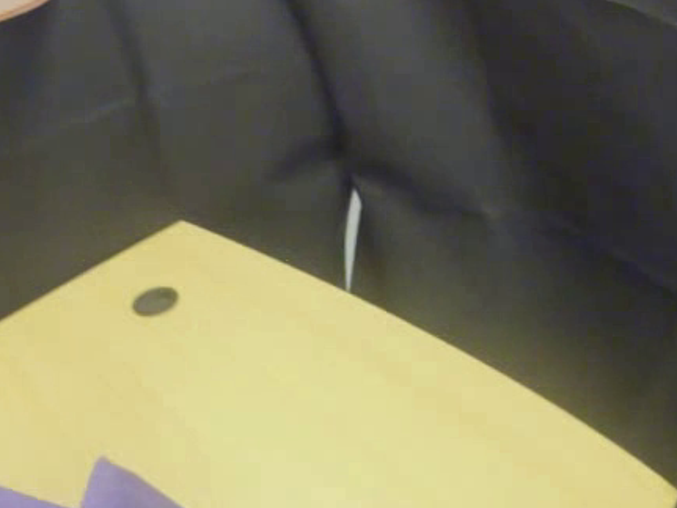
the point at x=259, y=44 depth estimate ... 0.637 m
depth of the point at x=60, y=320 ... 0.497 m
distance from camera to the point at x=233, y=382 ... 0.407 m
the point at x=40, y=214 depth ... 0.512 m
the point at x=168, y=154 z distance from camera ... 0.612 m
the point at x=336, y=499 vs the point at x=398, y=164 nearer ... the point at x=336, y=499
